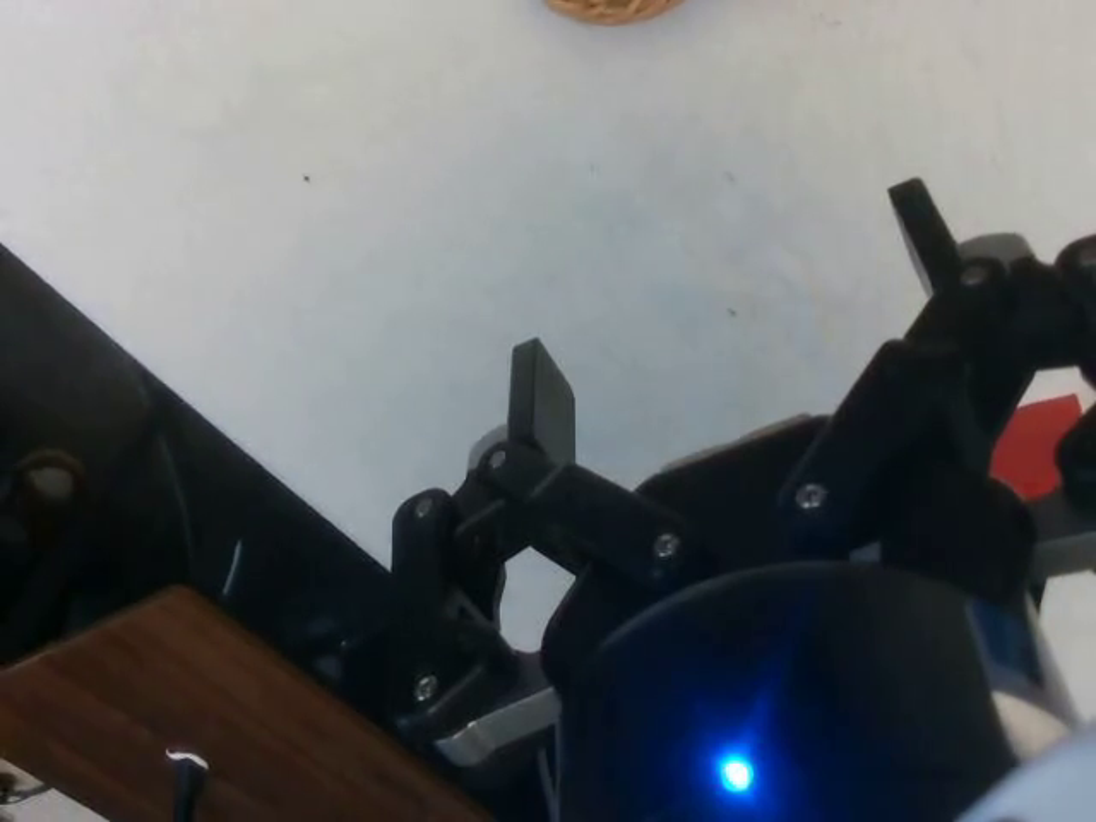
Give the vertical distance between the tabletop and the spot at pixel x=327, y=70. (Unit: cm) It's 0.0cm up.
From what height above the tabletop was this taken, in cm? The camera is at 40.3cm.
